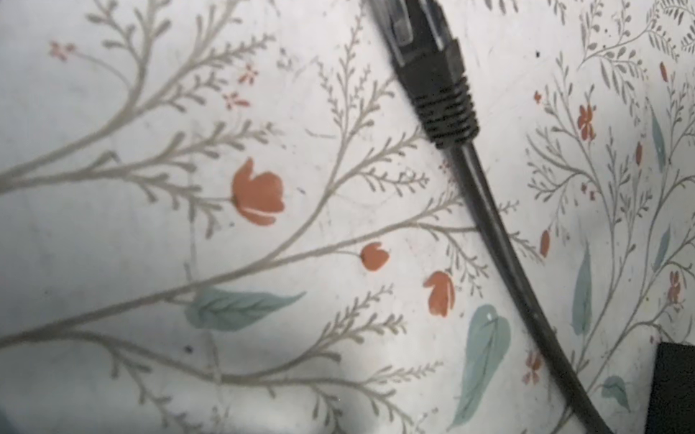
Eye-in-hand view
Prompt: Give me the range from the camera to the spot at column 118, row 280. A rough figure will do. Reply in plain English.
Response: About 8 cm.

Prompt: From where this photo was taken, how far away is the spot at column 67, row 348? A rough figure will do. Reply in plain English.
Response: Looks like 7 cm.

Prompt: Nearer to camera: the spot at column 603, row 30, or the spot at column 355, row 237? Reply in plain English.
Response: That's the spot at column 355, row 237.

